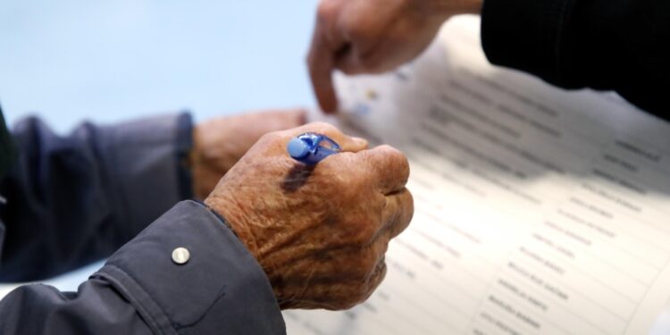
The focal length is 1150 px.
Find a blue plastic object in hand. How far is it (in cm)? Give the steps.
Location: (312, 147)
Edge pixels: (286, 149), (339, 146)
Size in pixels = sqrt((339 - 286)^2 + (149 - 146)^2) = 53 px
True size ≈ 3.0 cm
Depth = focal length * true size / size in pixels = 1150 * 3.0 / 53 = 65.1 cm
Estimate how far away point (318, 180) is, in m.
0.659
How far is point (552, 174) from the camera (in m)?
0.796
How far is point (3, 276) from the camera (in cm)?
94.3
